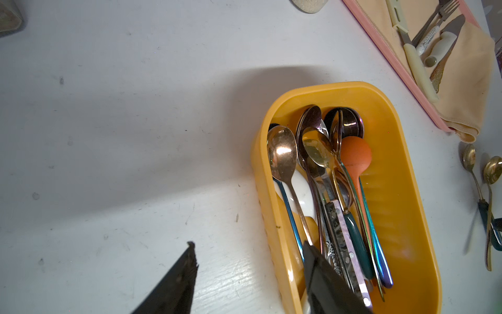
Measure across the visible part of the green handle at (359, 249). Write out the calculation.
Physical size ≈ 7.7 cm
Edges: (347, 213), (370, 278)
Size in pixels = √((370 - 347)² + (278 - 213)²) = 69 px
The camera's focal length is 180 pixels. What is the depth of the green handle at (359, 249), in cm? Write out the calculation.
Depth = focal length × physical size / size in pixels = 180 × 7.7 / 69 = 20.1 cm
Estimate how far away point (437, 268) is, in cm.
17.7
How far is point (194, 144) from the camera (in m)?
0.183
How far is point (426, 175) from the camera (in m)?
0.288
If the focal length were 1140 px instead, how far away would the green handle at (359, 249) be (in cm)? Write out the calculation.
Depth = focal length × physical size / size in pixels = 1140 × 7.7 / 69 = 127.2 cm
